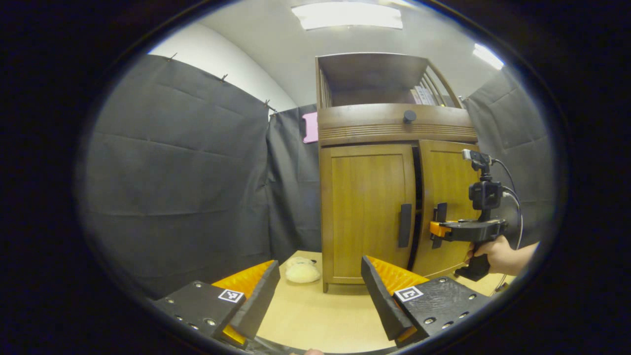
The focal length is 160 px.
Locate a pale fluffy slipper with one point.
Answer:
(301, 270)

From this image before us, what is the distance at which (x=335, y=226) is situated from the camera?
108mm

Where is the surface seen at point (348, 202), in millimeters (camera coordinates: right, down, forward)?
(23, 17, 106)

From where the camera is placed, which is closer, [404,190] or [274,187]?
[404,190]

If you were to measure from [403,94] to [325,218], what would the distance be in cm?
26.1

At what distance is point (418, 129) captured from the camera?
0.312ft

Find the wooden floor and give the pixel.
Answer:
[320,315]

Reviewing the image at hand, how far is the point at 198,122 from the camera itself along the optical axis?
29.9cm

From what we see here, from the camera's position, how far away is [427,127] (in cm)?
9.3

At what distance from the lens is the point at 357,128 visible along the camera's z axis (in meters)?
0.107

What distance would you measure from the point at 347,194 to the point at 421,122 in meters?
0.087

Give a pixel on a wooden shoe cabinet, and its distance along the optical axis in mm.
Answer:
(389, 130), 100 mm

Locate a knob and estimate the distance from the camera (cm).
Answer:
(409, 116), 8.9 cm

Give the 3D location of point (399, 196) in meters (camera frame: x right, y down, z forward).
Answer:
(0.058, 0.013, 0.098)

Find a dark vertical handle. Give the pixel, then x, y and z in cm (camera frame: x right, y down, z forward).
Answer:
[404,224], at (6.1, 3.4, 9.2)

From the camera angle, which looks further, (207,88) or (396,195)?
(207,88)

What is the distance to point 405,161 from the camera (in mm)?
97

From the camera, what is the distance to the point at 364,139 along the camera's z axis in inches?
4.11

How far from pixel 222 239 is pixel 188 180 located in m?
0.206

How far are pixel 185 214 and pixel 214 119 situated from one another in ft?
0.965

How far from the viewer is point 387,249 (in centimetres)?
9.8

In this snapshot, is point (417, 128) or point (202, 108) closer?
point (417, 128)
